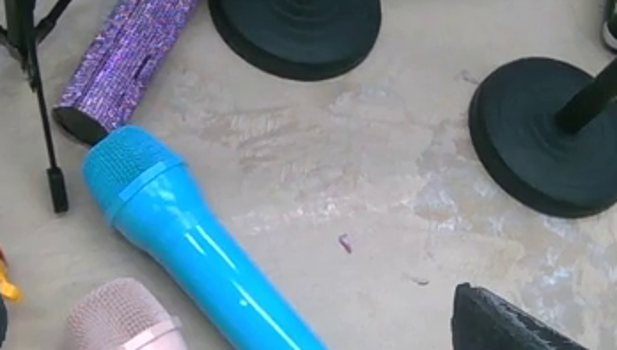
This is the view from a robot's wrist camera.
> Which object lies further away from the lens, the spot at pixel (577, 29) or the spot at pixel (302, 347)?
spot at pixel (577, 29)
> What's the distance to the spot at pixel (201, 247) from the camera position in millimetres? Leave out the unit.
356
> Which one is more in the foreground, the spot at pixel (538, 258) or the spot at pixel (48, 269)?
spot at pixel (48, 269)
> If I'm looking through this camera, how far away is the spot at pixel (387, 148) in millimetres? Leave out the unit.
454
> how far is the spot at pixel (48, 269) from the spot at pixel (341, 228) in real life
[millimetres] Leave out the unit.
156
